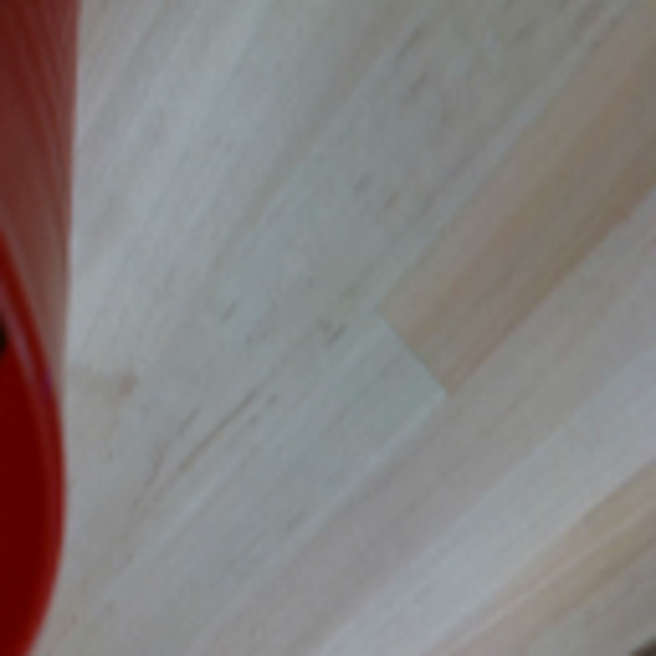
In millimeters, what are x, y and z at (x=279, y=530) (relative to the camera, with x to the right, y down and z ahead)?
(-15, 45, 187)

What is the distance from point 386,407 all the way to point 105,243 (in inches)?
3.01

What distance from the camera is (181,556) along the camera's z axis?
0.187m

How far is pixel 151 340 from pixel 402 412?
0.217 ft

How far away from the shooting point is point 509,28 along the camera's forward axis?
0.408 feet

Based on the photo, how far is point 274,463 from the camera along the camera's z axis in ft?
0.569

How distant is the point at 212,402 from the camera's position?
6.34 inches

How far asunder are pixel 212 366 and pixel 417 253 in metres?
0.054

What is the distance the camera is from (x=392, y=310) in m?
0.153

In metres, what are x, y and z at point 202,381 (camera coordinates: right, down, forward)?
(-0.031, 0.010, 0.158)

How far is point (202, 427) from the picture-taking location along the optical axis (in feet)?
0.540

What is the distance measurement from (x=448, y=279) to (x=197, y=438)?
72mm

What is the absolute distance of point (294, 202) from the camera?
0.448 ft

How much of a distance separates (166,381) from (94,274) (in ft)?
0.090

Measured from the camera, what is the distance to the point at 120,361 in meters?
0.152

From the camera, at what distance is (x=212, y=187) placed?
133 mm

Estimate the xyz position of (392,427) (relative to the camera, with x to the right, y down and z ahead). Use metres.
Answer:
(0.017, 0.021, 0.171)

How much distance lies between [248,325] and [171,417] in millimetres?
30
